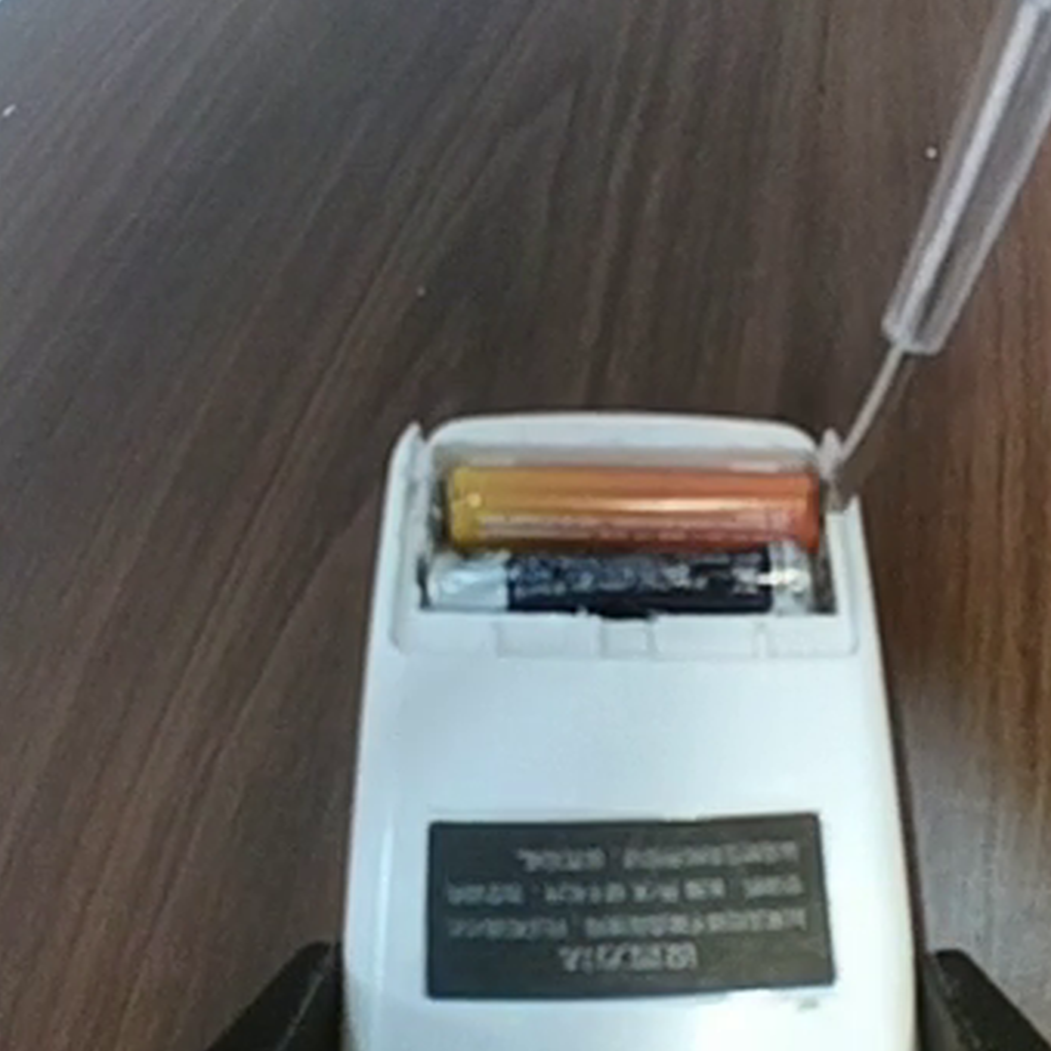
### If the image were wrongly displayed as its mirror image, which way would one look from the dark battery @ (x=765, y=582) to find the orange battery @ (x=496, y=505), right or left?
right

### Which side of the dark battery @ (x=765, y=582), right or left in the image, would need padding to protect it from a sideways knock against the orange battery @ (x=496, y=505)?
left

